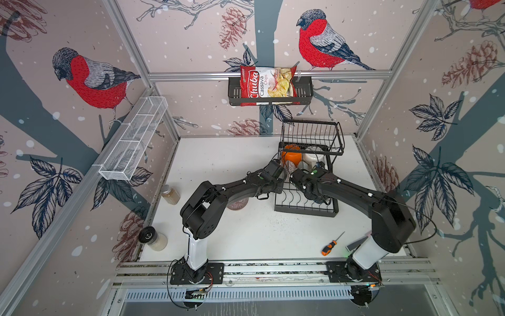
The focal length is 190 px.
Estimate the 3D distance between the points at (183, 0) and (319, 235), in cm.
111.4
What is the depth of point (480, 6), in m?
0.57
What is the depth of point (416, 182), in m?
0.82
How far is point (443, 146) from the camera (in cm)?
69.6
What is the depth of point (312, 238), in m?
0.83
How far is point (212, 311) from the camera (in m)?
0.67
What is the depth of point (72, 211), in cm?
53.8
